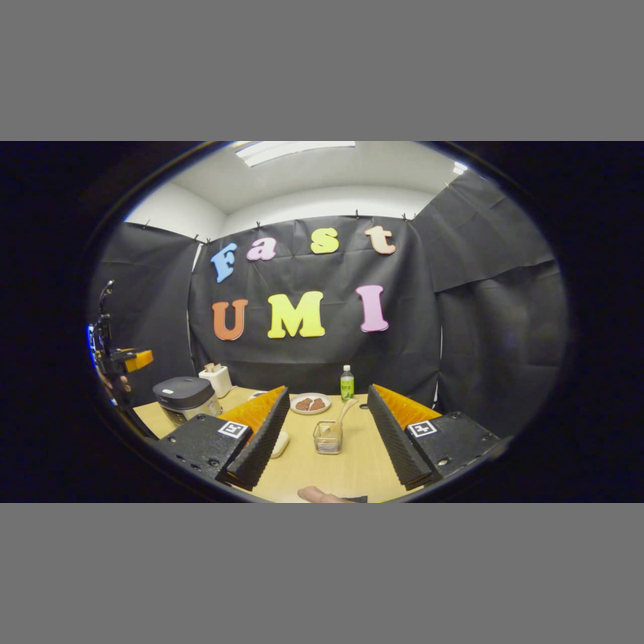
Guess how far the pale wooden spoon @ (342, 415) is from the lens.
41.3 cm or so.
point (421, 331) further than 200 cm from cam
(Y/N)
N
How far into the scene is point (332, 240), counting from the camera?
It's roughly 99.9 cm from the lens.
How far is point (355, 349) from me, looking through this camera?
The camera is 94.4 cm from point (355, 349).
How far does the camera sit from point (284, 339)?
99.6 cm, roughly.
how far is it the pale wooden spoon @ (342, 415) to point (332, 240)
My estimate is 114.5 cm.
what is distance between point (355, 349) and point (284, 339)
I'd say 44.5 cm.
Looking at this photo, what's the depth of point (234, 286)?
Approximately 101.9 cm.
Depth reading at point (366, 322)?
94.4 cm.
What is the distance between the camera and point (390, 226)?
The depth is 95.8 cm.
